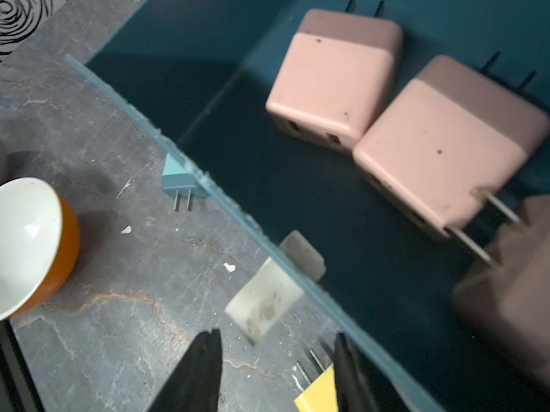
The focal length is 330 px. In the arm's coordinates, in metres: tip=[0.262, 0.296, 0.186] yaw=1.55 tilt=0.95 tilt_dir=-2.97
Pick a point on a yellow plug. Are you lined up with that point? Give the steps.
Yellow plug: pixel (318, 408)
Where the gripper would land, going straight down: (337, 338)
Error right in the image ≈ -0.011 m
Error up in the image ≈ -0.037 m
Image right, in the arm's axes = (cos(yaw), sin(yaw)) = (cos(1.55), sin(1.55)) = (0.021, 1.000)
Image up, in the arm's axes = (-sin(yaw), cos(yaw)) = (-1.000, 0.021)
Move = error right × image right + error up × image up = -0.011 × (0.021, 1.000) + (-0.037) × (-1.000, 0.021) = (0.037, -0.012) m
Goal = tip + move = (0.262, 0.296) + (0.037, -0.012) = (0.299, 0.284) m
Distance to move = √(0.037² + (-0.012)²) = 0.039 m
Lined up (within 0.02 m)? 0.039 ≥ 0.02, so no
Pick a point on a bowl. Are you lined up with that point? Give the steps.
Bowl: pixel (13, 256)
Where the gripper would land, going straight down: (337, 338)
Error right in the image ≈ -0.309 m
Error up in the image ≈ 0.063 m
Image right, in the arm's axes = (cos(yaw), sin(yaw)) = (cos(1.55), sin(1.55)) = (0.021, 1.000)
Image up, in the arm's axes = (-sin(yaw), cos(yaw)) = (-1.000, 0.021)
Move = error right × image right + error up × image up = -0.309 × (0.021, 1.000) + 0.063 × (-1.000, 0.021) = (-0.069, -0.308) m
Goal = tip + move = (0.262, 0.296) + (-0.069, -0.308) = (0.193, -0.012) m
Distance to move = √((-0.069)² + (-0.308)²) = 0.316 m
Lined up (within 0.02 m)? 0.316 ≥ 0.02, so no
